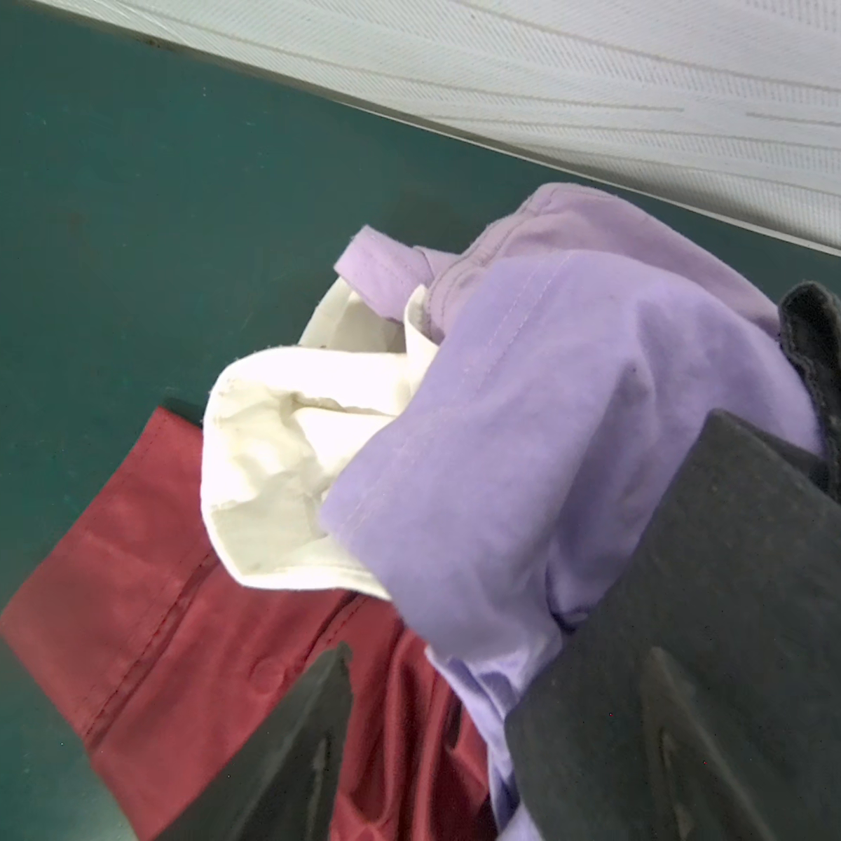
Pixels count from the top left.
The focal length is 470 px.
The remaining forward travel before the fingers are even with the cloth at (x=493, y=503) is 1.4 in.
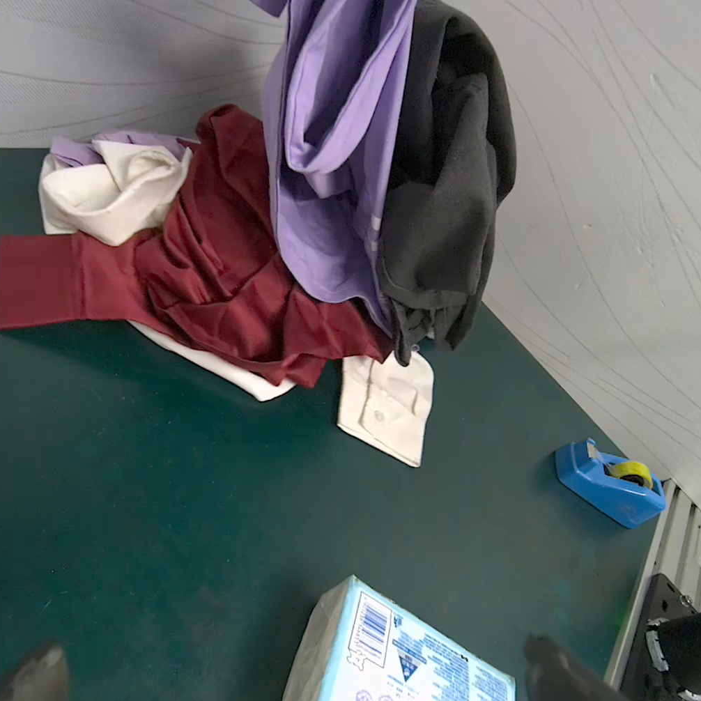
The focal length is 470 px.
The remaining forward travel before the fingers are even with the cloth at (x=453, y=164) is 11.4 in.
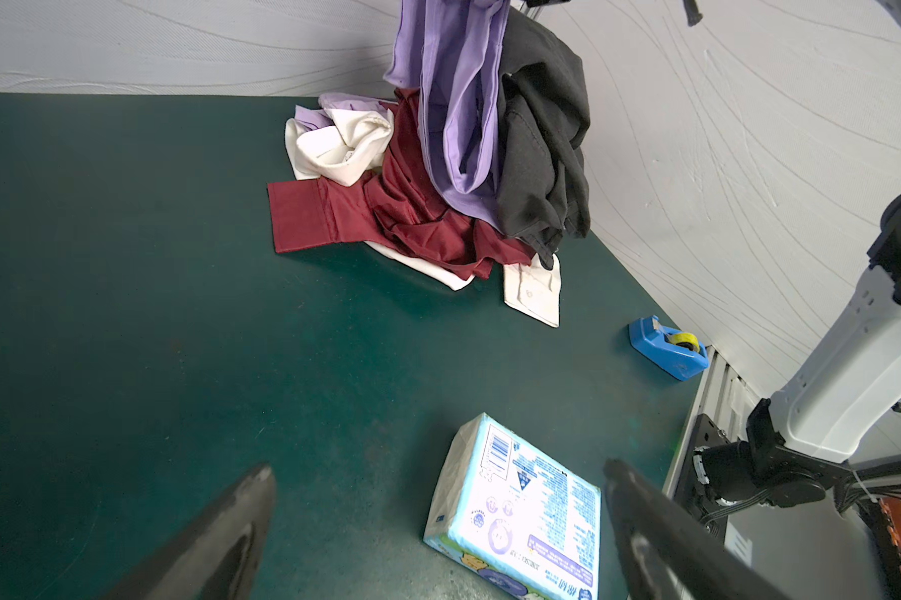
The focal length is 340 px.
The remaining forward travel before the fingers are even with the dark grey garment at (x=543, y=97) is 14.2 in.
